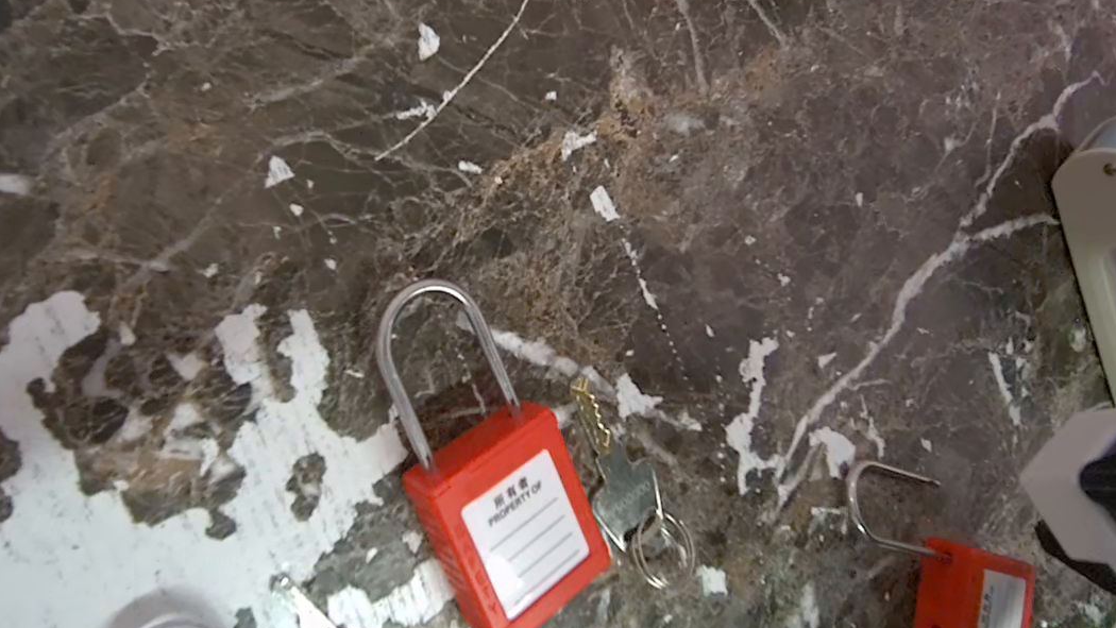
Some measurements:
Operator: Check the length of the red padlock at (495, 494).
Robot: approximately 8.7 centimetres
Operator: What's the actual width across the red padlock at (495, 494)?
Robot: approximately 4.1 centimetres
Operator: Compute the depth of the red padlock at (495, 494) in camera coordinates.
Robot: approximately 17.6 centimetres
